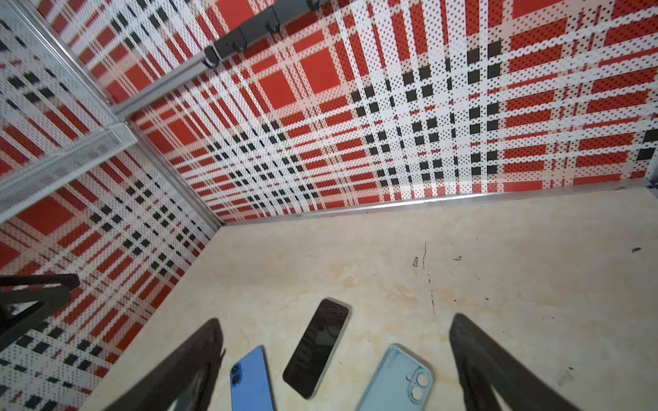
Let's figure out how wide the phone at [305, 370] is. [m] 0.067 m
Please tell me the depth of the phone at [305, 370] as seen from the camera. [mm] 393 mm
